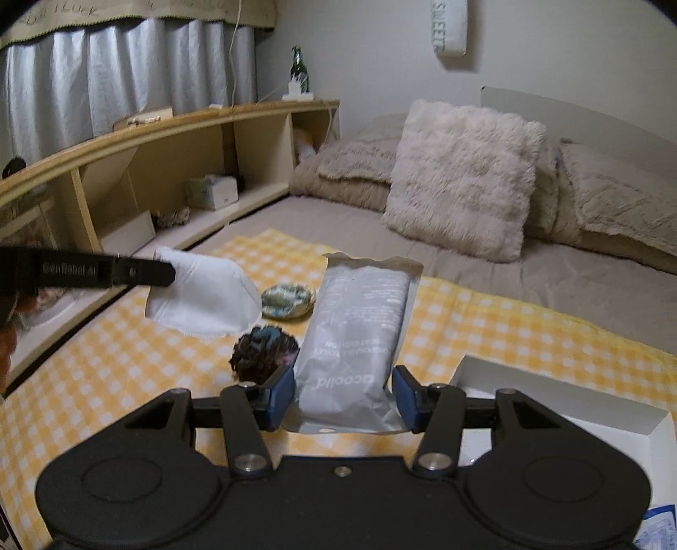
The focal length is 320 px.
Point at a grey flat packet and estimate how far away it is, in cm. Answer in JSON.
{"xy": [359, 338], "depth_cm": 15.0}
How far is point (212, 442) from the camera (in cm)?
29.6
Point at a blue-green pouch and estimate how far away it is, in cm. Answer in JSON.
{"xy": [287, 300], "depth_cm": 47.4}
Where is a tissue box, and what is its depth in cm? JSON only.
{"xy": [211, 192], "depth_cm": 79.0}
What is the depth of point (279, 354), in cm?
38.1
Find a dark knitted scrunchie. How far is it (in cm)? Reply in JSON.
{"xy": [264, 351], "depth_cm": 37.1}
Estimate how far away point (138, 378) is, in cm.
35.6
